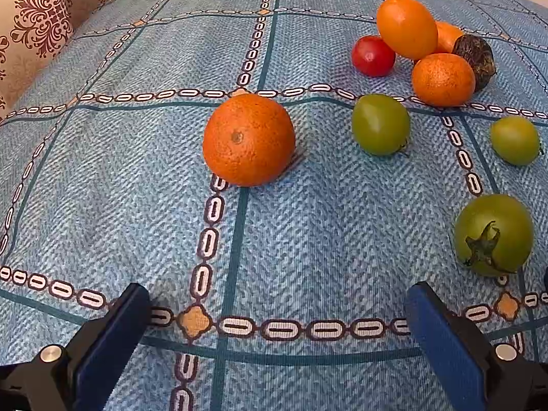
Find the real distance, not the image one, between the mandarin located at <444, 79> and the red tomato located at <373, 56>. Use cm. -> 5.1 cm.
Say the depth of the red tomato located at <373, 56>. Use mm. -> 182 mm.
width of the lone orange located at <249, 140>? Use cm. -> 3.8 cm.
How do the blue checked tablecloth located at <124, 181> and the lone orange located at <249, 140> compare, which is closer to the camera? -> The lone orange.
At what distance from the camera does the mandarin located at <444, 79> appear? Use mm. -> 150 mm.
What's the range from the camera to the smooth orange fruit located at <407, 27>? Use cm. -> 15.3 cm.
